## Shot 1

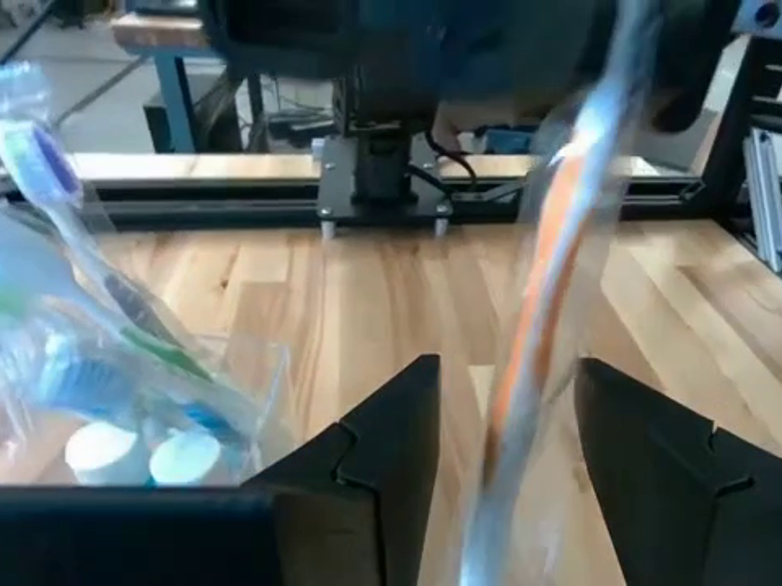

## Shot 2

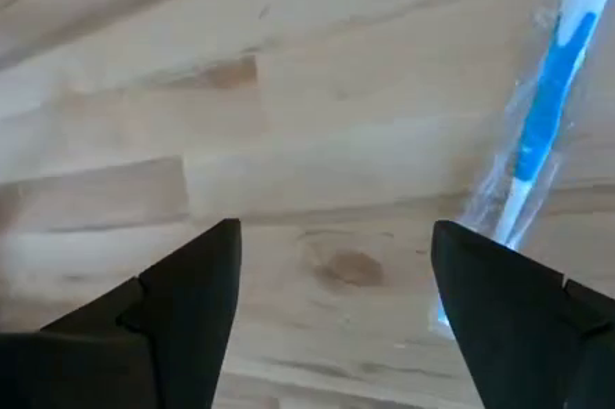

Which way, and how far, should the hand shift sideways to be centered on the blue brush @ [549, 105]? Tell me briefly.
Looks like 0.076 meters right.
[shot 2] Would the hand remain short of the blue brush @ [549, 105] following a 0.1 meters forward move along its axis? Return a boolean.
false
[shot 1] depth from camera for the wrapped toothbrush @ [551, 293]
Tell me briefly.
Estimated at 0.084 meters.
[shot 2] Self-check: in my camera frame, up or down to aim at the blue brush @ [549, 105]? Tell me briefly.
Up, in its own frame.
